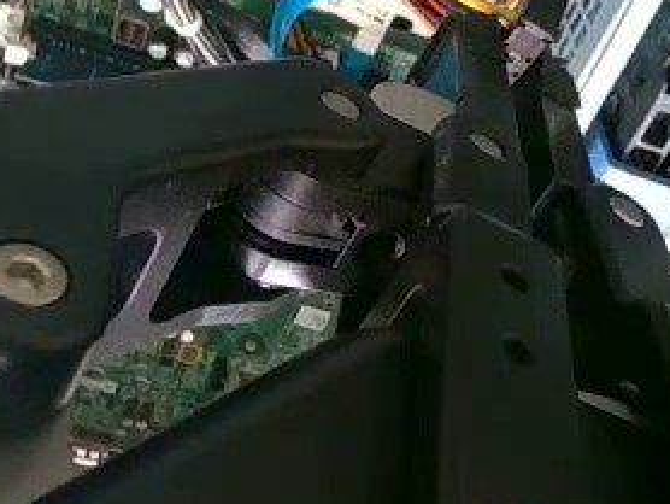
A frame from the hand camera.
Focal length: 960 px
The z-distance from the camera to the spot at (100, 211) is 82 millimeters.
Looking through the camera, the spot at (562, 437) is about 76 millimeters away.
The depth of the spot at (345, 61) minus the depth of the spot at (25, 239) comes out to 203 millimeters.
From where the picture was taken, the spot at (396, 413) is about 81 millimeters away.
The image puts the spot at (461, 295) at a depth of 86 millimeters.
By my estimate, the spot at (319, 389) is 80 millimeters from the camera.
